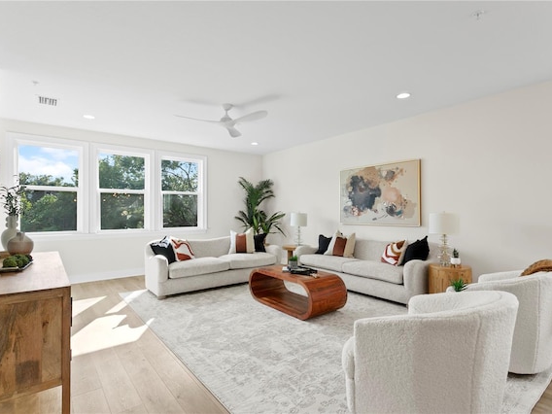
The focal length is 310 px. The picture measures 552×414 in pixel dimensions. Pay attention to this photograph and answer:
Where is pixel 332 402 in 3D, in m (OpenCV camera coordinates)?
(0.37, 1.26, 1.96)

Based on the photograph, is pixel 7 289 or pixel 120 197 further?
pixel 120 197

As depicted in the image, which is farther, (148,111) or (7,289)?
(148,111)

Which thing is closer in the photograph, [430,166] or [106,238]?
[430,166]

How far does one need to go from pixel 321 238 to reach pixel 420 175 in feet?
6.47

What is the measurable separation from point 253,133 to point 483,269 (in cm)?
415

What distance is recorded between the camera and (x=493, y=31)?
8.08 feet

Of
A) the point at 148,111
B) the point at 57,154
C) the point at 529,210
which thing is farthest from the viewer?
the point at 57,154

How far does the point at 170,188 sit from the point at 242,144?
1.76 m

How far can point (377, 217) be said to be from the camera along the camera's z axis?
511cm

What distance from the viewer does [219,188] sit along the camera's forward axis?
7054mm

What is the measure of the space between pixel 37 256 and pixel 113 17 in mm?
2237

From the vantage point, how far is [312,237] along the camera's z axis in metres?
6.37

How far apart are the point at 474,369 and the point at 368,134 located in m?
4.54

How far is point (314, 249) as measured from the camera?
5.64 meters

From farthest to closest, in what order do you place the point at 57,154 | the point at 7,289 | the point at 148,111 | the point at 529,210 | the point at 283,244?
the point at 283,244 → the point at 57,154 → the point at 148,111 → the point at 529,210 → the point at 7,289

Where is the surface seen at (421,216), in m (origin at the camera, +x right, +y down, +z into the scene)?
(2.19, 0.14, 4.57)

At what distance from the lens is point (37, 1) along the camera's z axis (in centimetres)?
219

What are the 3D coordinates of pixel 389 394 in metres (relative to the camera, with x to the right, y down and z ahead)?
(0.53, 0.87, 1.42)

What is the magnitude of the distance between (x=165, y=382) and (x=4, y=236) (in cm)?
192

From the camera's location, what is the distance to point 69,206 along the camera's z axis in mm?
5380

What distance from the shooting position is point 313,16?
2.28 m

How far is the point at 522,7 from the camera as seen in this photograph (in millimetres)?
2175
